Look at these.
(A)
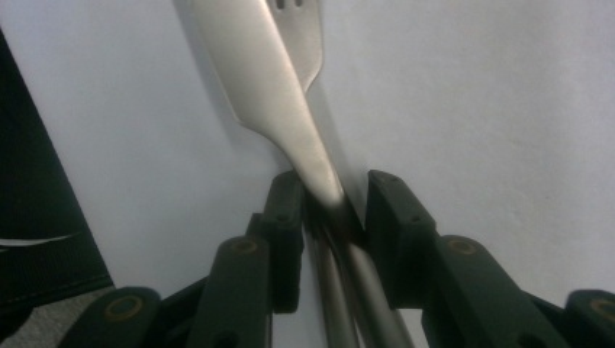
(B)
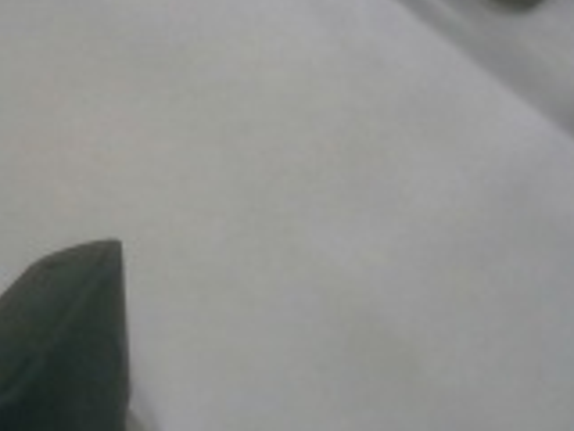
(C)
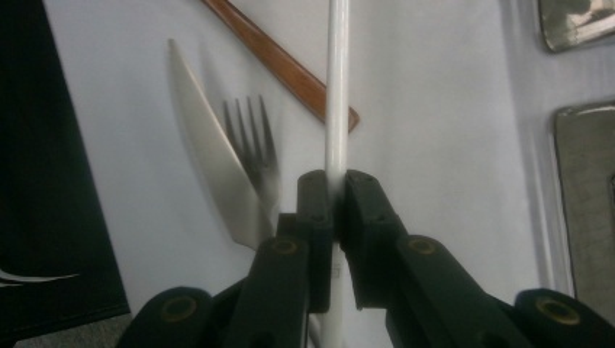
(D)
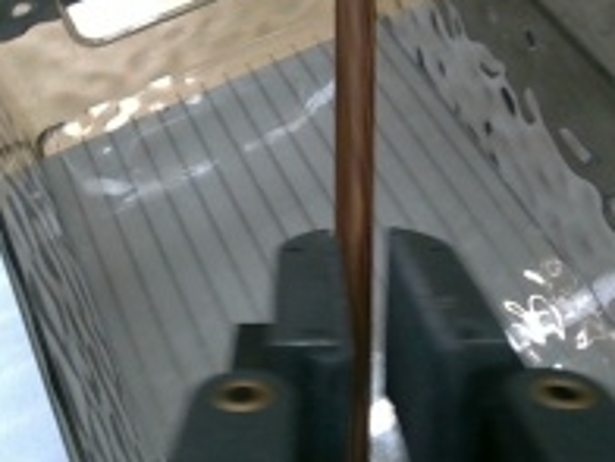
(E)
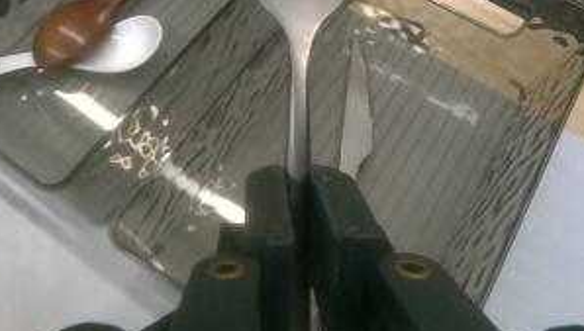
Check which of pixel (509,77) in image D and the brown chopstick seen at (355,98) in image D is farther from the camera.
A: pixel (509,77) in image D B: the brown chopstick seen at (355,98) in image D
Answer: A: pixel (509,77) in image D
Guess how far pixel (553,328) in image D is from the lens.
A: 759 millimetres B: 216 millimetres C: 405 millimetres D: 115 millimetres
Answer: B: 216 millimetres
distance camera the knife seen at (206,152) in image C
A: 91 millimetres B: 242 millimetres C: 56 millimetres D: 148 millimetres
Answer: D: 148 millimetres
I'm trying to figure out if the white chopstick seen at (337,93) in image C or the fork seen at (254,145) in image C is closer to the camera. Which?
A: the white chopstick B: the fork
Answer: A: the white chopstick
